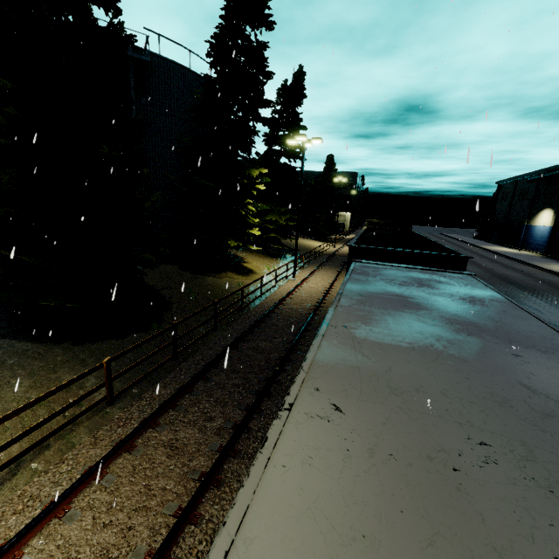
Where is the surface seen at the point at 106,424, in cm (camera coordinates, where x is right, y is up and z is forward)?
(-418, -351, 674)

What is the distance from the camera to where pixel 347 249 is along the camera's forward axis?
4078cm

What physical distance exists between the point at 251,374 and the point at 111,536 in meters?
4.96

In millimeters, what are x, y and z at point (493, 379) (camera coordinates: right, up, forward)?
(1555, -728, 2035)

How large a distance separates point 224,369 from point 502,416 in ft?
27.4

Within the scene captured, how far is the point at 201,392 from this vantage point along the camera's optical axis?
7.93 m

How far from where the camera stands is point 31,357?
7902 millimetres

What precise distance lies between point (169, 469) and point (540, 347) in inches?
251

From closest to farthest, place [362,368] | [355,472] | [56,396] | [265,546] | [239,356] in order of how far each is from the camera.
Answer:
[265,546] < [355,472] < [362,368] < [56,396] < [239,356]

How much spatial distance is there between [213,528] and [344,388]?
184 inches

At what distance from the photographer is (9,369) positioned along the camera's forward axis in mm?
7344

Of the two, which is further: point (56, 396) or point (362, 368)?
point (56, 396)

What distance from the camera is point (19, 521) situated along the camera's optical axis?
15.0 ft

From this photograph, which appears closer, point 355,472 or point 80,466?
point 355,472

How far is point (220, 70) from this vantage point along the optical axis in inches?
699

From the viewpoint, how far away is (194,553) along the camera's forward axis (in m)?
4.27

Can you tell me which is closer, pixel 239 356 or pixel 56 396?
pixel 56 396

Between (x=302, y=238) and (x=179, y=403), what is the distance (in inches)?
1678

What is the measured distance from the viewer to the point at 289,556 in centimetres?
92

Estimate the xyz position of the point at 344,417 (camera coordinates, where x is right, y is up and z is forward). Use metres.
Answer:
(0.36, -0.77, 1.57)

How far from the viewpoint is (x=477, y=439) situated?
147cm

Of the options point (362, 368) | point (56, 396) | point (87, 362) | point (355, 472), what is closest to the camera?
point (355, 472)

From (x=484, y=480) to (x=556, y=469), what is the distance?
41 centimetres
